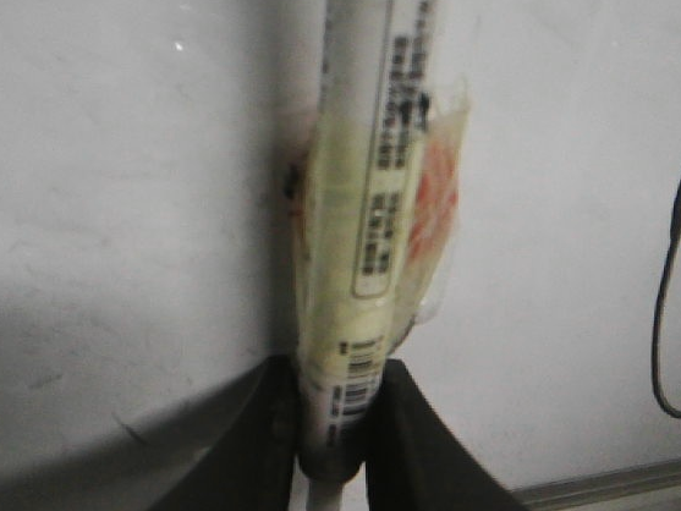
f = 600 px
Question: Quick one: depth of the spot at column 54, row 248?
Options: 2 inches | 4 inches
Answer: 4 inches

Question: is the camera less than 6.8 inches away from the spot at column 452, row 471
Options: No | Yes
Answer: Yes

Question: Which has the larger depth value, the spot at column 570, row 484 or the spot at column 355, row 360?
Options: the spot at column 570, row 484 | the spot at column 355, row 360
Answer: the spot at column 570, row 484

Question: How far is the spot at column 39, row 494 from me, looking through this camera?
Options: 3 inches | 5 inches
Answer: 5 inches

Question: what depth is the spot at column 534, row 379 at
Options: 10 inches | 6 inches
Answer: 6 inches

Question: How far would I have to move to get from the spot at column 39, row 494 to the spot at column 54, row 248 in a straight line?
Options: 1 inch | 2 inches | 4 inches | 7 inches
Answer: 2 inches

Question: how far the spot at column 570, row 484 from the spot at column 36, row 456
Options: 5 inches | 9 inches
Answer: 5 inches

Question: Estimate how far from the lens the spot at column 36, row 456 is.
Options: 2 inches | 4 inches | 8 inches | 14 inches
Answer: 4 inches

